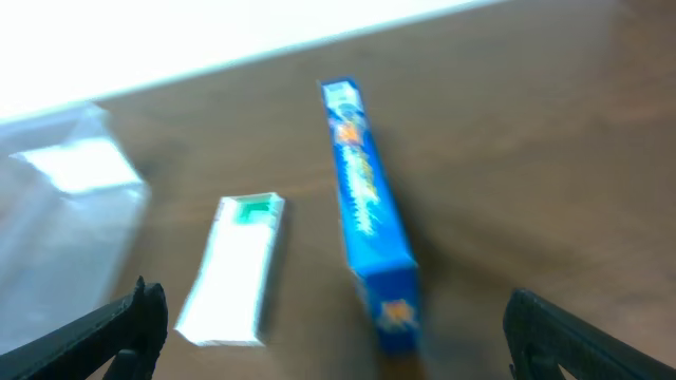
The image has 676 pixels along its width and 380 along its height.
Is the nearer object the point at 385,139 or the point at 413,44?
the point at 385,139

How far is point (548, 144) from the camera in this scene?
0.310 m

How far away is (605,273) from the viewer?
0.724ft

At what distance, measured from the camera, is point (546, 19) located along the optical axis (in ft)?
1.553

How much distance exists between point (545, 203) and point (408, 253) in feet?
0.588

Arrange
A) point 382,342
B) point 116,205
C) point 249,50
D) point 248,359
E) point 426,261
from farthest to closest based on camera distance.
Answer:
point 249,50 → point 116,205 → point 426,261 → point 248,359 → point 382,342

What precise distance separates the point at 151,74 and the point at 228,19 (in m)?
0.167

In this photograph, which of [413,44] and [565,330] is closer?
[565,330]

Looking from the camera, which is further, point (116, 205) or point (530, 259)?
point (116, 205)

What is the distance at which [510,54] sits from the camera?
42.8 centimetres

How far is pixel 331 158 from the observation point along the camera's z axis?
0.354 meters

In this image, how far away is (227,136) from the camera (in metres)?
0.419

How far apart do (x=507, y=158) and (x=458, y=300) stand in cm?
14.8

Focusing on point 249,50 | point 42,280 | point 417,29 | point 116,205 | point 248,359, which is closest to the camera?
point 248,359

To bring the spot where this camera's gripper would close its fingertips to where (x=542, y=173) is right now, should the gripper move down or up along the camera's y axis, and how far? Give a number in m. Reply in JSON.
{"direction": "up", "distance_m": 0.047}

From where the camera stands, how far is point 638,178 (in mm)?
265

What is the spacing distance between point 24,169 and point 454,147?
1.408 feet

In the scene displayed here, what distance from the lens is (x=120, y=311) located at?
0.077m

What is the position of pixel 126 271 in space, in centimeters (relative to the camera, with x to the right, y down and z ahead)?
(-18.4, 7.3, 29.9)

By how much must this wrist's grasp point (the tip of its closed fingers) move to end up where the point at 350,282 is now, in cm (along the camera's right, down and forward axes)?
(1.1, 3.4, 15.7)

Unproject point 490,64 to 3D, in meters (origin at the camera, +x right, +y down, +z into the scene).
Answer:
(0.192, -0.152, 0.420)

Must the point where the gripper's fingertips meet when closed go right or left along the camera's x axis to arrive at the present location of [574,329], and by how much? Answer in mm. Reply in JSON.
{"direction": "right", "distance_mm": 49}

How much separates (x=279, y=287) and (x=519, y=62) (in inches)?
14.98

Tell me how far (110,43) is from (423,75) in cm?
48.3

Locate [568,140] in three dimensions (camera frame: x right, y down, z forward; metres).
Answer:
(0.212, -0.043, 0.308)

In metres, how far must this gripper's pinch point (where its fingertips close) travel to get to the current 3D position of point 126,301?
0.052

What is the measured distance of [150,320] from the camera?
8.7 cm
